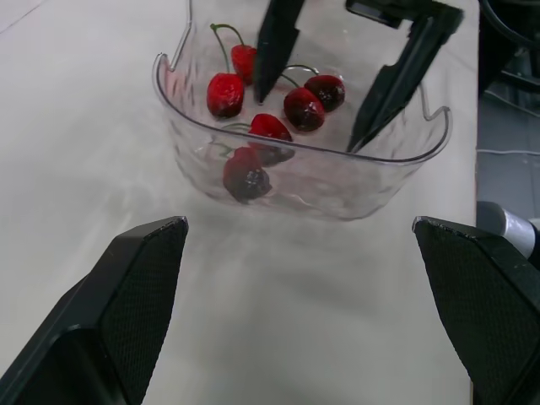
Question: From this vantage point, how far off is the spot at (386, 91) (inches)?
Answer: I'd estimate 6.3 in.

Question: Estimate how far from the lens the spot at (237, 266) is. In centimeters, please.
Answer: Looks like 18.7 cm.

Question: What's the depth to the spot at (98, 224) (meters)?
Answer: Close to 0.189 m.

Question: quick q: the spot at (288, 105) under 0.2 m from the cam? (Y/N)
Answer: N

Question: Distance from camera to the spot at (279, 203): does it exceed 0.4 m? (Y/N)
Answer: N

